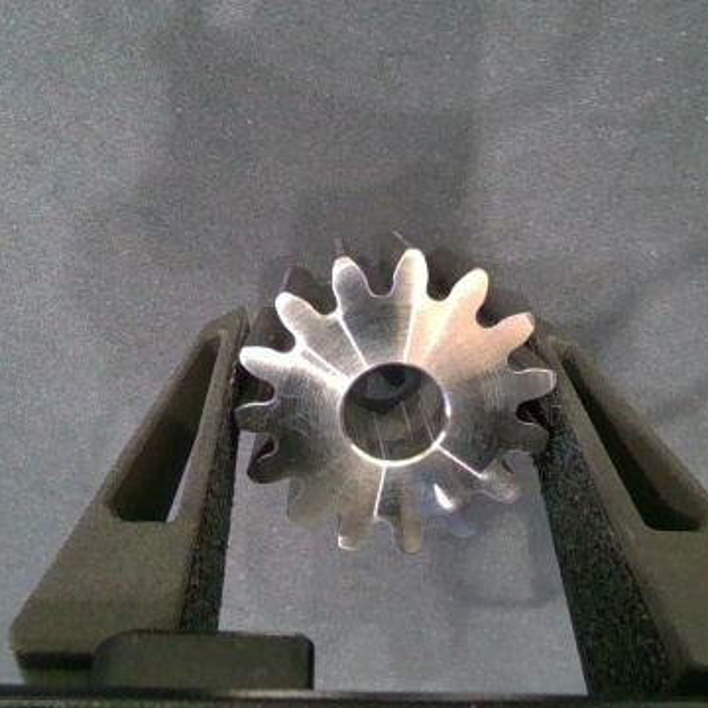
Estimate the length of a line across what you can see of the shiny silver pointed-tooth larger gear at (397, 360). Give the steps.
True size ≈ 4.5 cm
Opposite edges: (387, 522), (404, 250)
Size in the image = √((404 - 387)² + (522 - 250)²) = 273 px
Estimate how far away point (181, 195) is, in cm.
13.3
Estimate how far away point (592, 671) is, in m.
0.085
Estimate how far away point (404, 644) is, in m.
0.188
